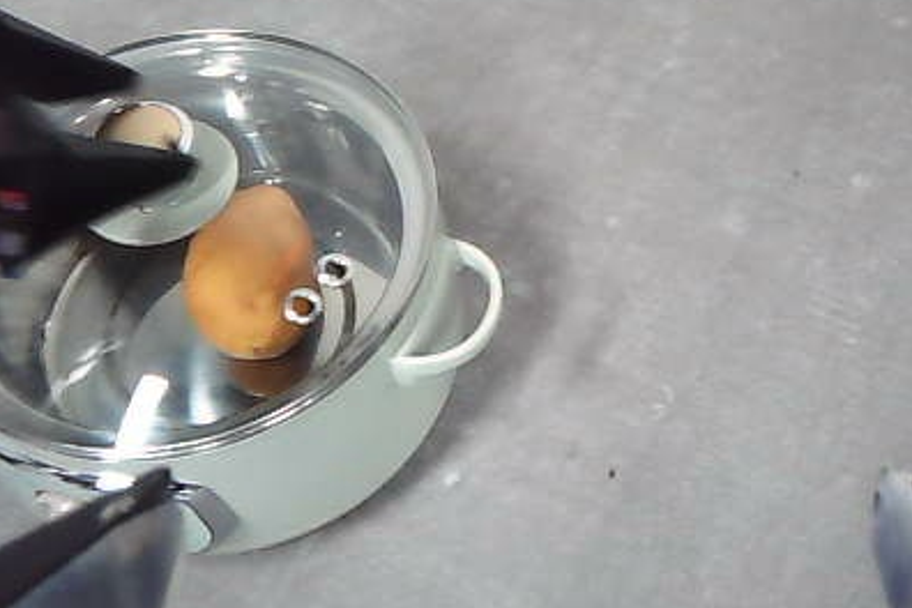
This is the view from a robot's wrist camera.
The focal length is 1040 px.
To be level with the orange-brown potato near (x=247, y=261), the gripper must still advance 36.3 centimetres.
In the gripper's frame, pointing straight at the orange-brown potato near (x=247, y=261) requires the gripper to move down.
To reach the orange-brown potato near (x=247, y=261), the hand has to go left.
